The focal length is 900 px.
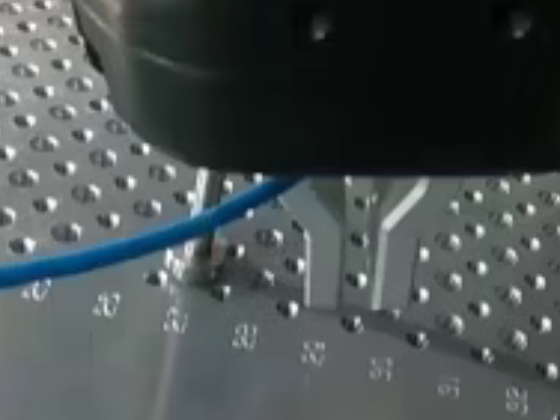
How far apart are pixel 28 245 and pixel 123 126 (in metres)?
0.071

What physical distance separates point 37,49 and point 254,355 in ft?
0.546

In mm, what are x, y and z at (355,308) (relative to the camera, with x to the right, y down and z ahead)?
(23, 30, 272)

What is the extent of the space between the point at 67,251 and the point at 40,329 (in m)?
0.032

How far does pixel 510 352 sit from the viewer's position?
27.1 centimetres

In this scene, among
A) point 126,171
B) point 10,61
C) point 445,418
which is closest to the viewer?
point 445,418

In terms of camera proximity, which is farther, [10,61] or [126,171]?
[10,61]

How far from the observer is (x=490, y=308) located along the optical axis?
285 millimetres

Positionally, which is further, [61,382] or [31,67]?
[31,67]

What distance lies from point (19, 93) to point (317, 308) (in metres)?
0.138

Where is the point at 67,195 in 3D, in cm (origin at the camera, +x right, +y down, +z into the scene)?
(-6.7, -0.5, 28.6)

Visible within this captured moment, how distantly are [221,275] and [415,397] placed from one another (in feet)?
0.223

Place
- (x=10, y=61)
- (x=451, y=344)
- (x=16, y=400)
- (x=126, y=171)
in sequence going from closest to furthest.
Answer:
(x=16, y=400)
(x=451, y=344)
(x=126, y=171)
(x=10, y=61)

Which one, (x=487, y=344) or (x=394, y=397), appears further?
(x=487, y=344)

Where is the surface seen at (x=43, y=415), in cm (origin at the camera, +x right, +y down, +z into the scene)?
(-5.8, 5.0, 22.1)

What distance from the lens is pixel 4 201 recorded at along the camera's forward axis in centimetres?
27.9

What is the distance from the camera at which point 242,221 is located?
0.294 meters

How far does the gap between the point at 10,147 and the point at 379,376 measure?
0.142m

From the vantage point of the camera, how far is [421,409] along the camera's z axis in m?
0.247

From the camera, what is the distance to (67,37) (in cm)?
35.8

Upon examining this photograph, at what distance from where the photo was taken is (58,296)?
253mm

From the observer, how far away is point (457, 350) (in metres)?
0.268

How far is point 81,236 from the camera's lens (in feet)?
0.896
